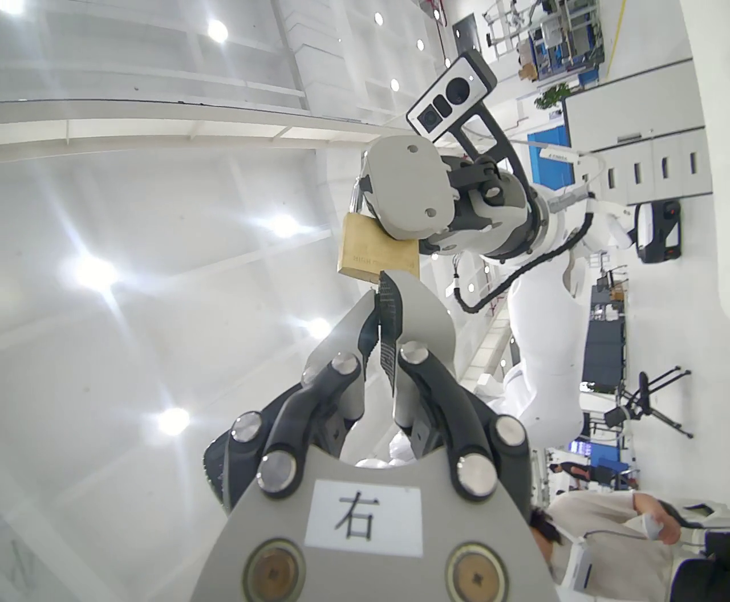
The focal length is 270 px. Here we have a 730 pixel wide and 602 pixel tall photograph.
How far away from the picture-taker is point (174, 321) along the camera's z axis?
10.112 ft

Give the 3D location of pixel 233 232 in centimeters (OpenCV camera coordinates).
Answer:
(-185.6, -69.2, 355.5)

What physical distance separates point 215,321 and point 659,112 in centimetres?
441.7

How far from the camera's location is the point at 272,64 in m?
3.79

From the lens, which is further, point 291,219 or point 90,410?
point 291,219

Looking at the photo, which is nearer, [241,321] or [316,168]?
[241,321]

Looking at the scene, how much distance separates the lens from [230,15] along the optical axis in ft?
10.81

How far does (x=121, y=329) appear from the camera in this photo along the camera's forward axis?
267.6cm

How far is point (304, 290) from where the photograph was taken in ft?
14.19

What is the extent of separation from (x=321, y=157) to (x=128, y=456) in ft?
14.51

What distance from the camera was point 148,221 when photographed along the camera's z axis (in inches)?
114.22

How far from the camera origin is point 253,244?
3.73 m

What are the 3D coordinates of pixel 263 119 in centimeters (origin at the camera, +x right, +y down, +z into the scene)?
(-132.5, -198.8, 319.8)

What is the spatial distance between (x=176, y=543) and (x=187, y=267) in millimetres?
3188

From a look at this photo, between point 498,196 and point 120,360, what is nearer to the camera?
point 498,196

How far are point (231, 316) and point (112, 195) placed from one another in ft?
6.12

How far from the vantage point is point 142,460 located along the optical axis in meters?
2.59

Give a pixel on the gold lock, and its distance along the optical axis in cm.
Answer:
[373,251], 14.9 cm
